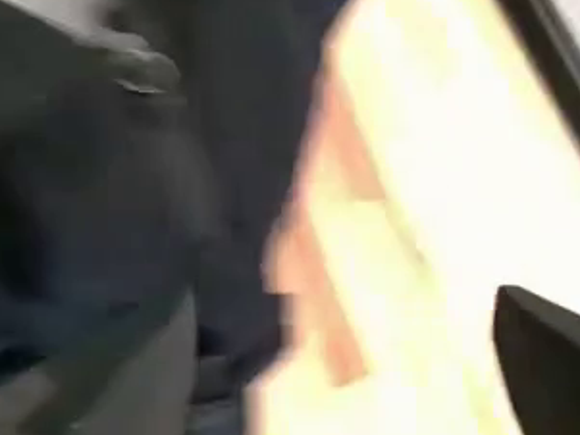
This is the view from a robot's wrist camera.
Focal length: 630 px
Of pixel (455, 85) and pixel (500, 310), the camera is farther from pixel (455, 85).
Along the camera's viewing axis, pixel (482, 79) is 33.1 cm out.
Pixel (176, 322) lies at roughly 9.0 cm from the camera.
